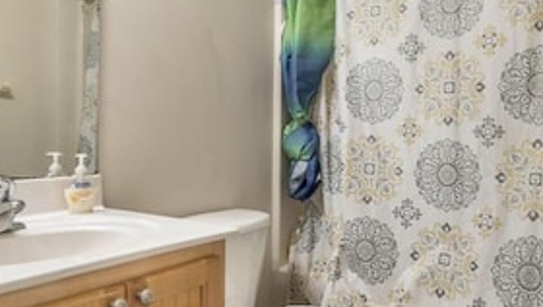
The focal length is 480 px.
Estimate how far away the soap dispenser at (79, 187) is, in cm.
131.7
